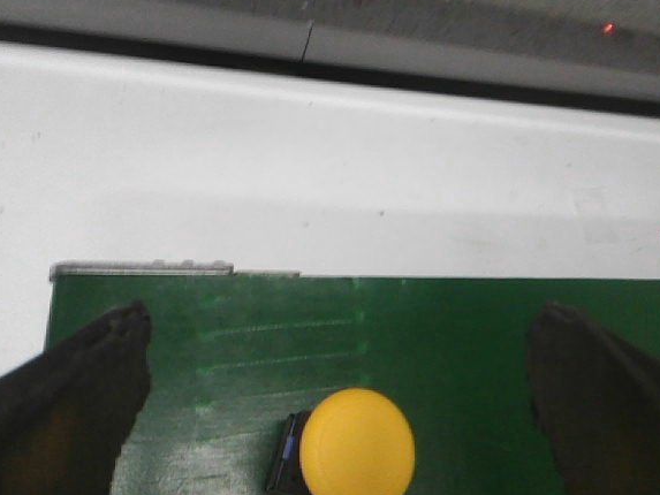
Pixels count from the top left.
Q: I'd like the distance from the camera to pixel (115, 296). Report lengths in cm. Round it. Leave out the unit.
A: 26
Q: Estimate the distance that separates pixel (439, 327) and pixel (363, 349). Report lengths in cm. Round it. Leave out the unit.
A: 4
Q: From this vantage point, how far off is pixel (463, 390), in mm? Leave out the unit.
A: 277
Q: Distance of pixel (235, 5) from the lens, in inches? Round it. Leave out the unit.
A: 14
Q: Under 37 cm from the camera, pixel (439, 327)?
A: yes
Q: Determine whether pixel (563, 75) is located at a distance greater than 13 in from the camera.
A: yes
